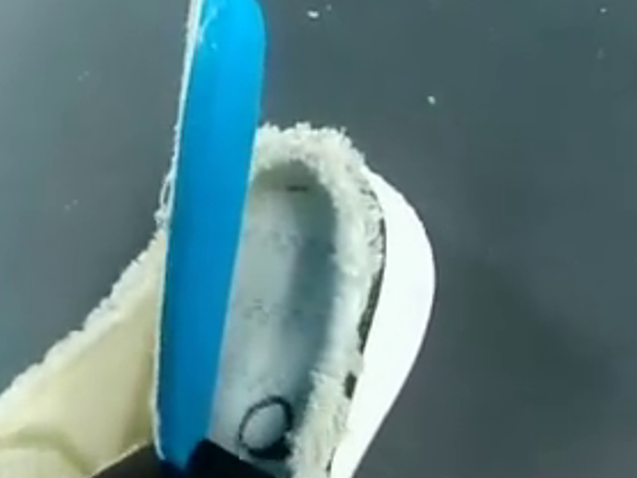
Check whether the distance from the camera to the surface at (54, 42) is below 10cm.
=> nope
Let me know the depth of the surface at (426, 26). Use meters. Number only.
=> 0.176
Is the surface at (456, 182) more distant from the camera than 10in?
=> nope
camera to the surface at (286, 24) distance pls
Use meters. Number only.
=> 0.199
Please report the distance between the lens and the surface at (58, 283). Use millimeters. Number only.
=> 223
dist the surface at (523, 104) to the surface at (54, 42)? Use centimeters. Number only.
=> 27.4
